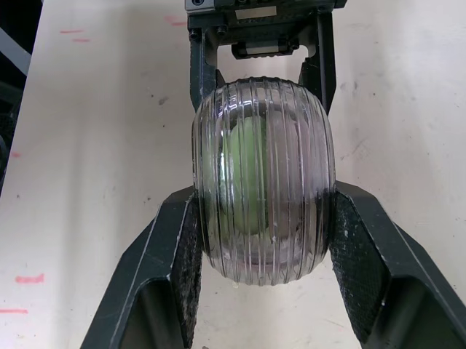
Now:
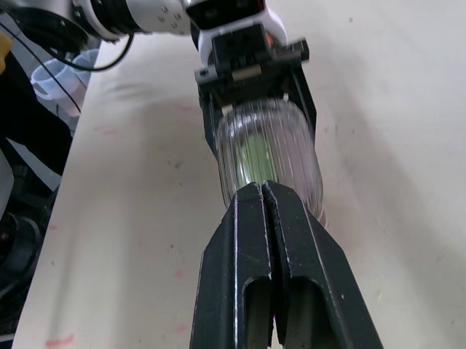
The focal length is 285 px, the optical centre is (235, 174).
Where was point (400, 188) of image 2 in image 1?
[406, 175]
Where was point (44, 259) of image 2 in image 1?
[5, 191]
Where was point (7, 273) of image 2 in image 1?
out of view
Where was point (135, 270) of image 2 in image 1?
[106, 220]
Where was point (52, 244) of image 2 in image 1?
[13, 175]
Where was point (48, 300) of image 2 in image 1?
[12, 237]
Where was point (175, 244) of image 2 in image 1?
[151, 198]
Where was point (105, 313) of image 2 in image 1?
[73, 260]
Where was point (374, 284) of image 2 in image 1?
hidden
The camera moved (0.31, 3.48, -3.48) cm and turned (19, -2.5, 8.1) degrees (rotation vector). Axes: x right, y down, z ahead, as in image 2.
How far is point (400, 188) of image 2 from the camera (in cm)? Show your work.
Same point in image 1: (406, 175)
Lens distortion: small
Without the rotation = (406, 175) rotated by (-19, 2.5, -8.1) degrees = (437, 247)
Shift in y = 247 - 188 = 59 px
Pixels from centre = 247 - 174 = 73 px
Depth = (focal length * move down - pixels from centre * move ahead) / shift = (285 * 3.48 - 73 * (-3.48)) / 59 = (991.8 - (-254.04)) / 59 = 1245.84 / 59 = 21.1 cm
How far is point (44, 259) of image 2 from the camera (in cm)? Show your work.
Same point in image 1: (5, 191)
Lens distortion: small
Without the rotation = (5, 191) rotated by (-19, 2.5, -8.1) degrees = (16, 324)
Shift in y = 324 - 259 = 65 px
Pixels from centre = 324 - 174 = 150 px
Depth = (focal length * move down - pixels from centre * move ahead) / shift = (285 * 3.48 - 150 * (-3.48)) / 65 = (991.8 - (-522)) / 65 = 1513.8 / 65 = 23.3 cm
